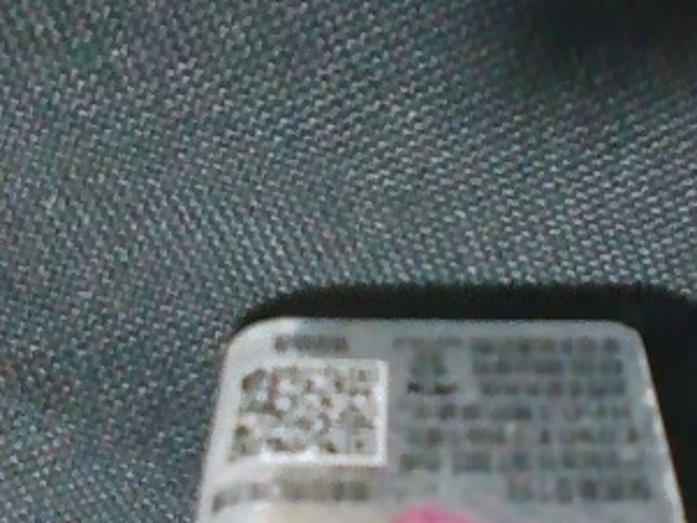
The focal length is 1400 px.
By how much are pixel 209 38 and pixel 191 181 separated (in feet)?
0.068

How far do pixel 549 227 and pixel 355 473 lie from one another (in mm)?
119

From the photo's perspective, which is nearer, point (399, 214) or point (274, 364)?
point (274, 364)

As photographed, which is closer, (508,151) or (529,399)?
(529,399)

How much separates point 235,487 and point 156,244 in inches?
4.62

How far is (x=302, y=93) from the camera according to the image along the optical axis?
19.7 cm

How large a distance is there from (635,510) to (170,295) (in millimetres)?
127

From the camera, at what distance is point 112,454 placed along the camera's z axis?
213mm

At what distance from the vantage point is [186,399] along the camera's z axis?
0.692ft

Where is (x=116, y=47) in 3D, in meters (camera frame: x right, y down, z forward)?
(-0.031, -0.029, 0.194)

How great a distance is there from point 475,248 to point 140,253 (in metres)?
0.049

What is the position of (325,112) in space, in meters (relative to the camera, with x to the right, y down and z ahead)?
(-0.003, -0.021, 0.198)

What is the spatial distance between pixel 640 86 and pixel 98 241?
8.0 cm

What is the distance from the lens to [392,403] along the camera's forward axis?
9.5cm

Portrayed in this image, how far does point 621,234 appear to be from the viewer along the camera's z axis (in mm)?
205

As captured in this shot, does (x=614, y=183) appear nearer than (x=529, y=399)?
No

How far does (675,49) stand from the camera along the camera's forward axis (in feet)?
0.644

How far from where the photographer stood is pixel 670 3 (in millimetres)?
194

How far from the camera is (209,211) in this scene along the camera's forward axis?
0.202 meters

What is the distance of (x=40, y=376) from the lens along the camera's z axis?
209mm

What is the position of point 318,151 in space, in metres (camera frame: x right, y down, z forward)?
(-0.004, -0.016, 0.199)
